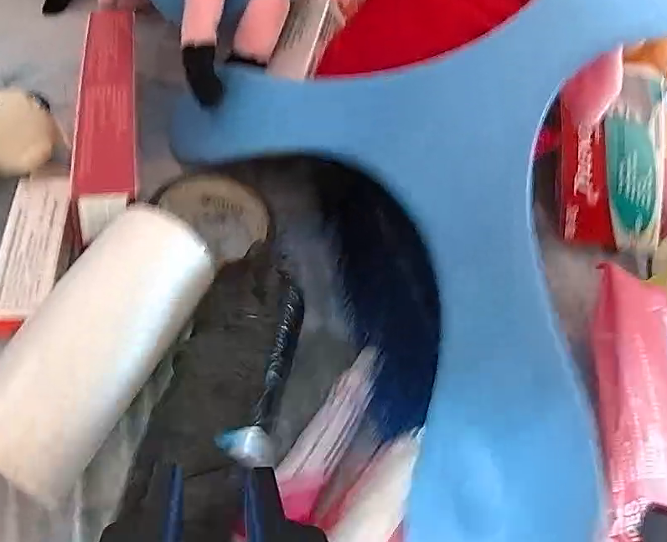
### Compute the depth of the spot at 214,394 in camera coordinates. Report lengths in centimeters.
15.7

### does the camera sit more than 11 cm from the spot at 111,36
yep

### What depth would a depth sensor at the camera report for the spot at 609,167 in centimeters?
27.6

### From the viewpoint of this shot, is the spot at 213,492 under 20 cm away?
yep

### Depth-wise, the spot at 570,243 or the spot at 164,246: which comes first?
spot at 164,246

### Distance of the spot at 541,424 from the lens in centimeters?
13.2

